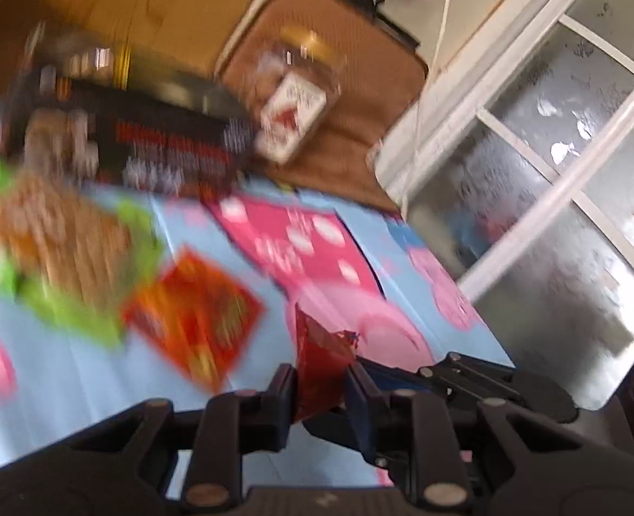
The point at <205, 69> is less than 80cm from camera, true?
yes
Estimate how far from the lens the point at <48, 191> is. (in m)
0.18m
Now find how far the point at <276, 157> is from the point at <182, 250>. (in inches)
9in
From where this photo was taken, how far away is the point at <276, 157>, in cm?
46cm
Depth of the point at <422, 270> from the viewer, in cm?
52cm
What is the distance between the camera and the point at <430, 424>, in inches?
3in
